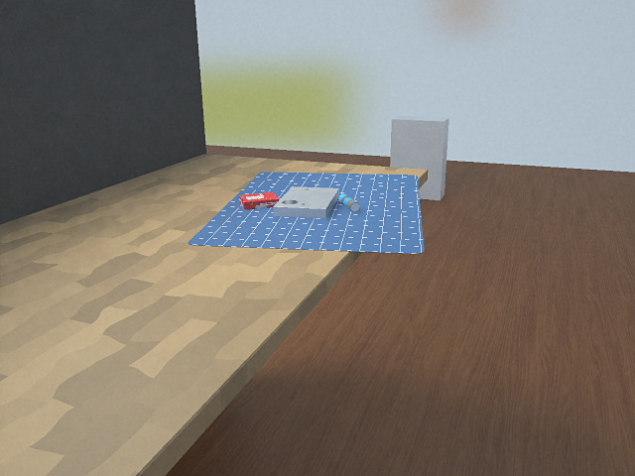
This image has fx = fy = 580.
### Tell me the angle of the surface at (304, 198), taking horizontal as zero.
0 degrees.

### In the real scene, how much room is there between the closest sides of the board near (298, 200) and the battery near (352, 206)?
8 millimeters.

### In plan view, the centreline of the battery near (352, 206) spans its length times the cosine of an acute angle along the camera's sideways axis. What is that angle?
72 degrees.

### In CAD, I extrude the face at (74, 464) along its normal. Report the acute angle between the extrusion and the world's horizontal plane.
90 degrees.

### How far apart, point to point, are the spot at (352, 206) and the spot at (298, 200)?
112 millimeters.

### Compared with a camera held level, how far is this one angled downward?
19 degrees.

